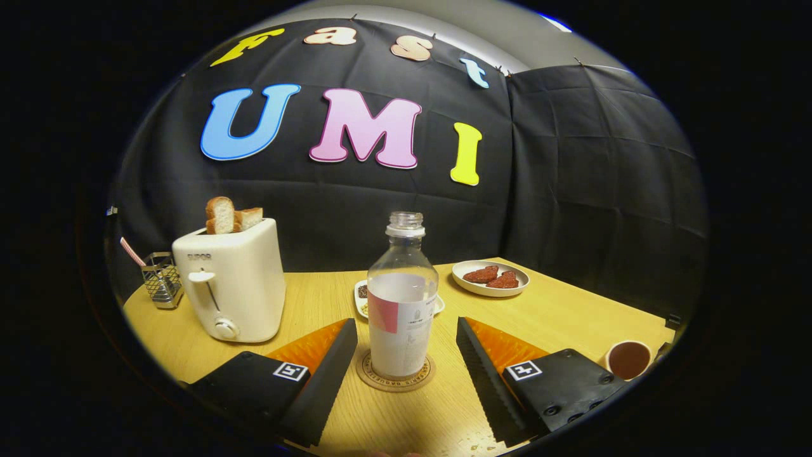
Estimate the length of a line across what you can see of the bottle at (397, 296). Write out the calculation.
Physical size ≈ 5.3 cm
Opposite edges: (368, 296), (437, 296)
Apparent size = 437 − 368 = 69 px
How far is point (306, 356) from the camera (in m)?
0.083
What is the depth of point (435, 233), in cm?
74.4
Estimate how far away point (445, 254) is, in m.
0.794
